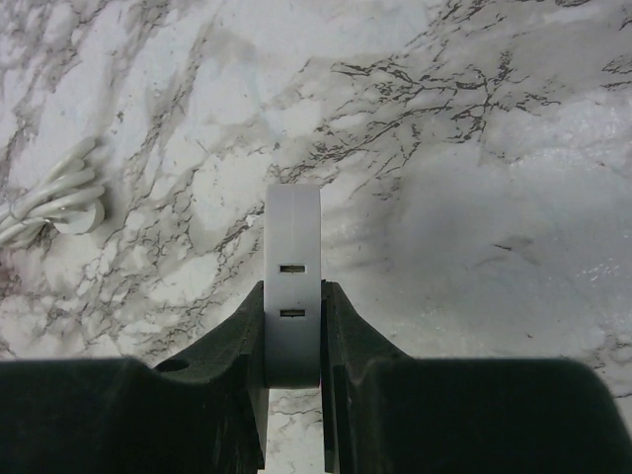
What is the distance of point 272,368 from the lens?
0.331 feet

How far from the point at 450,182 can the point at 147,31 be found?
21.6 cm

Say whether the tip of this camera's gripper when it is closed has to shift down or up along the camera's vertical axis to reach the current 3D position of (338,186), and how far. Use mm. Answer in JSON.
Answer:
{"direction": "up", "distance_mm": 46}

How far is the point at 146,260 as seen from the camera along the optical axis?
0.903 feet

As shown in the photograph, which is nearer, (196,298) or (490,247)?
(490,247)

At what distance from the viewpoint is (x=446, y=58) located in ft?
0.528

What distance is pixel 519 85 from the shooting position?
0.489ft

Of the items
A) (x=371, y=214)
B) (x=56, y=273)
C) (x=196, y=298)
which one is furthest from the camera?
(x=56, y=273)

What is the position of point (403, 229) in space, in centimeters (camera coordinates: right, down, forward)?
(3.9, -0.5, 17.9)

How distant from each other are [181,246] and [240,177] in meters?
0.069

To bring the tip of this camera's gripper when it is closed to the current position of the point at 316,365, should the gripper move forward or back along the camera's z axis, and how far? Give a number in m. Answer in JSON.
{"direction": "back", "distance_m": 0.038}

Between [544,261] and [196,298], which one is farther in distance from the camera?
[196,298]

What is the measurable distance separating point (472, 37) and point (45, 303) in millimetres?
402

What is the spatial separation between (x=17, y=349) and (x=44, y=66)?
286 mm

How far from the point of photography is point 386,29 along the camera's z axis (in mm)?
172

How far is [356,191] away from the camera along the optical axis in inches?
7.42

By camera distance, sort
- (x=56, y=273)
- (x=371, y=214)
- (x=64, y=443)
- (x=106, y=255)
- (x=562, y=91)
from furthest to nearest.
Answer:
(x=56, y=273)
(x=106, y=255)
(x=371, y=214)
(x=562, y=91)
(x=64, y=443)

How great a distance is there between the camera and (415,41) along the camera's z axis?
6.56 inches

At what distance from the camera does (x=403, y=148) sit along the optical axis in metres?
0.175

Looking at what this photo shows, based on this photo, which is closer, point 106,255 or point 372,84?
point 372,84

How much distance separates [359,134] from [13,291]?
401 millimetres

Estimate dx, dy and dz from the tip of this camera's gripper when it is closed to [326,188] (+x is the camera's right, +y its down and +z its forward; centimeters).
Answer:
(0.9, -4.6, 4.7)

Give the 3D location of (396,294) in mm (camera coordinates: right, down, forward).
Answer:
(37, 26, 185)

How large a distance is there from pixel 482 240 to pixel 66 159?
0.897 ft

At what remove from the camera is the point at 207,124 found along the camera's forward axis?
231mm

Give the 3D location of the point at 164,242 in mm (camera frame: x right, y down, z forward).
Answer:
(-106, 2, 263)

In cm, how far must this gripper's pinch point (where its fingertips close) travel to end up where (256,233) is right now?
8.3
